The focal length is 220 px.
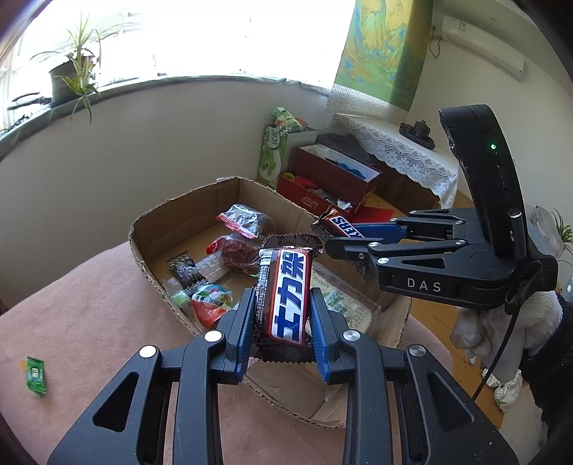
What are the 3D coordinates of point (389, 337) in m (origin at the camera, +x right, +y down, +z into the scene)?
(0.092, 0.087, 0.161)

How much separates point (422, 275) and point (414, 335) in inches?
6.74

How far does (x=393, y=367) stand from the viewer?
0.063m

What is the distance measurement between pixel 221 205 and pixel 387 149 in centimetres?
91.1

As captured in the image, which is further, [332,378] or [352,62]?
[352,62]

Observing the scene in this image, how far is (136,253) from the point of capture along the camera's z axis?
0.551ft

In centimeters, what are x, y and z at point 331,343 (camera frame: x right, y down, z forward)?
(1.9, 4.1, 7.6)

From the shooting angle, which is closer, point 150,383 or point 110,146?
point 150,383

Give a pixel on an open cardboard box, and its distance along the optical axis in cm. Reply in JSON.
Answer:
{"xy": [186, 204], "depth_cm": 24.3}

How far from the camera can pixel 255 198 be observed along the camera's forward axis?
0.943ft

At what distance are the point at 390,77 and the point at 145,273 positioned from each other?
66.12 inches

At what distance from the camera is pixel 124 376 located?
0.049 meters

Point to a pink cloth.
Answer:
(90, 304)

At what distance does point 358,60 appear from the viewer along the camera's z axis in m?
0.794

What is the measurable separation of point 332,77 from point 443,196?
0.732 metres

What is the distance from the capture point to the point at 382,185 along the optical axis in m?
1.262

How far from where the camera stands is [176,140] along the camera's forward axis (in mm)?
556

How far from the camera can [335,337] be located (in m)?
0.079

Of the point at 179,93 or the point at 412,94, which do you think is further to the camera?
the point at 412,94

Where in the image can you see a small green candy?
(36,374)
